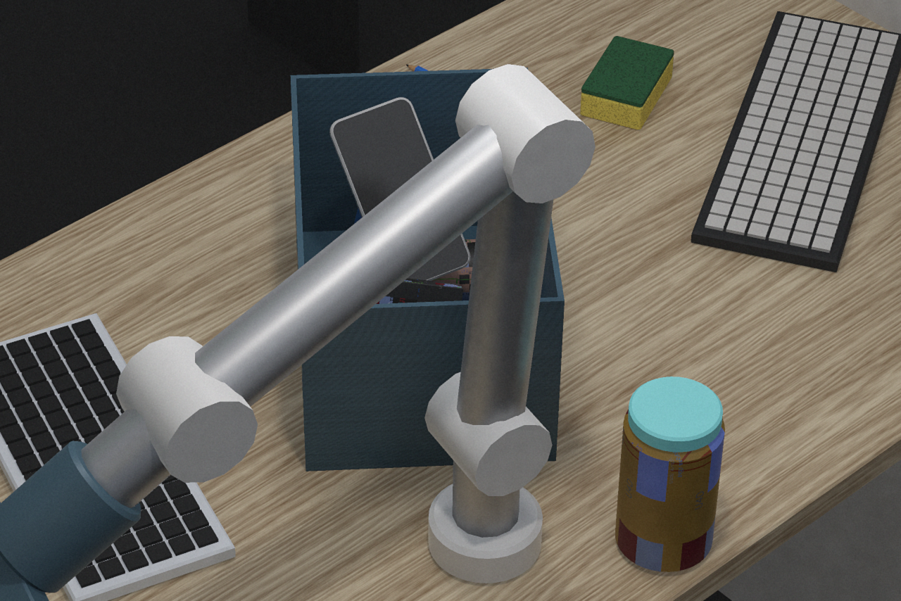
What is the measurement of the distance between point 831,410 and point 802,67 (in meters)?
0.454

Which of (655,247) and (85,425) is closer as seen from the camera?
(85,425)

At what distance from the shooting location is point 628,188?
234.9 cm

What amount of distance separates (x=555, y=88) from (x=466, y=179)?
0.749 metres

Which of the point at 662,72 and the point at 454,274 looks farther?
the point at 662,72

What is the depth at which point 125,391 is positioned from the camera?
1697mm

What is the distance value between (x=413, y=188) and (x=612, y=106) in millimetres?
708

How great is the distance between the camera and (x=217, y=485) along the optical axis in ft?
6.757

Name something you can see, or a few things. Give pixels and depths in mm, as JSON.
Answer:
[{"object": "keyboard", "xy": [802, 143], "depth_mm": 2375}]

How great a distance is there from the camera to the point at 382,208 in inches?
67.98

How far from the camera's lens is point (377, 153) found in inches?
83.17

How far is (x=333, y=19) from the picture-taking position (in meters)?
3.917

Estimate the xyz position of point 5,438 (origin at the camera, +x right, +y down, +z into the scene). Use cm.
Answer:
(-35.4, 10.9, 207.3)

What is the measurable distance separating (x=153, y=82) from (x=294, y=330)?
2.344 metres

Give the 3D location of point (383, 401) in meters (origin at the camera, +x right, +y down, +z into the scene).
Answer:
(-0.052, 0.079, 2.028)

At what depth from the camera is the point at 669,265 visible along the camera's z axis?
89.31 inches

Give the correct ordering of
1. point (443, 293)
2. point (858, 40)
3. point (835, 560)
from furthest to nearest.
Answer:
1. point (835, 560)
2. point (858, 40)
3. point (443, 293)

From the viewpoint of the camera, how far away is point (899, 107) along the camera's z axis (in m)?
2.446
